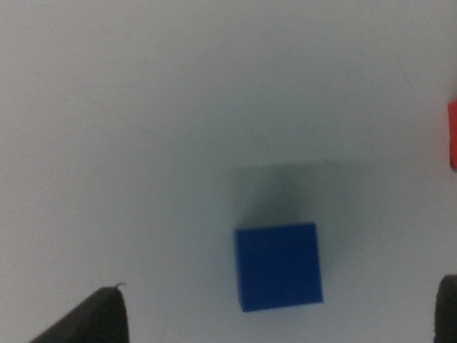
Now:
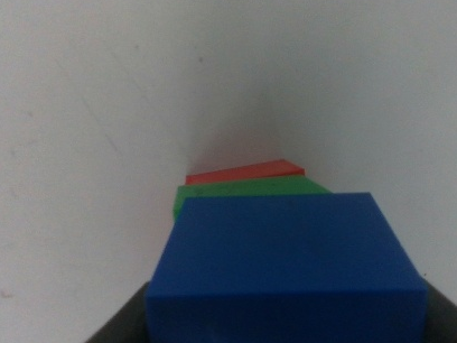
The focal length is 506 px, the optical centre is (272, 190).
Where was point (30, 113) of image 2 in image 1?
[357, 40]
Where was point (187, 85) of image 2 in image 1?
[454, 35]
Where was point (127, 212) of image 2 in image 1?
[407, 111]
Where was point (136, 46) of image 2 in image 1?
[426, 8]
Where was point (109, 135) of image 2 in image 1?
[403, 59]
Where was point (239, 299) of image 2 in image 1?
moved
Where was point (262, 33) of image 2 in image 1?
out of view
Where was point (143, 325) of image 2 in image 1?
on the gripper
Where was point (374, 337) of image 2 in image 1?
moved
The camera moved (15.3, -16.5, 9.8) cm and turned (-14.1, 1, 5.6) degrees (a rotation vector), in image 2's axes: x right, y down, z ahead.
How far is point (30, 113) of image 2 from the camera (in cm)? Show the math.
Same point in image 1: (357, 40)
Lens distortion: small
Without the rotation = (357, 40) rotated by (14.1, -1, -5.6) degrees = (334, -117)
Disparity in x = 334 - 30 = 304 px
Pixels from centre = 334 - 272 = 62 px
Depth = (focal length * move right - pixels from centre * move ahead) / disparity = (506 * 15.3 - 62 * 9.8) / 304 = (7741.8 - 607.6) / 304 = 7134.2 / 304 = 23.5 cm
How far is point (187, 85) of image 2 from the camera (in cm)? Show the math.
Same point in image 1: (454, 35)
Lens distortion: small
Without the rotation = (454, 35) rotated by (14.1, -1, -5.6) degrees = (441, -134)
Disparity in x = 441 - 187 = 254 px
Pixels from centre = 441 - 272 = 169 px
Depth = (focal length * move right - pixels from centre * move ahead) / disparity = (506 * 15.3 - 169 * 9.8) / 254 = (7741.8 - 1656.2) / 254 = 6085.6 / 254 = 24.0 cm
